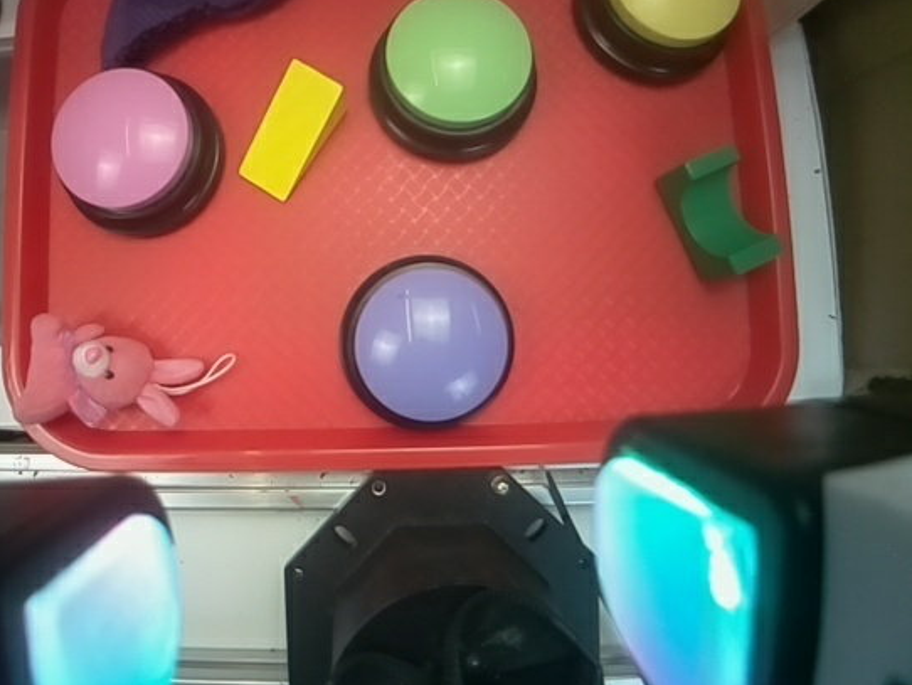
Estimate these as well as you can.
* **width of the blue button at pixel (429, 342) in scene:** 81 millimetres
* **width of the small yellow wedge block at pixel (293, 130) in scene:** 31 millimetres
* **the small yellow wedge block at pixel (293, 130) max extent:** 65 millimetres
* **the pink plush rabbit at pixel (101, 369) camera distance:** 252 millimetres
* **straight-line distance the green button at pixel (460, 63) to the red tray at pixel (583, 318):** 141 millimetres
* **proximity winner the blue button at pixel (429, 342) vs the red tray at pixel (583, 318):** The blue button
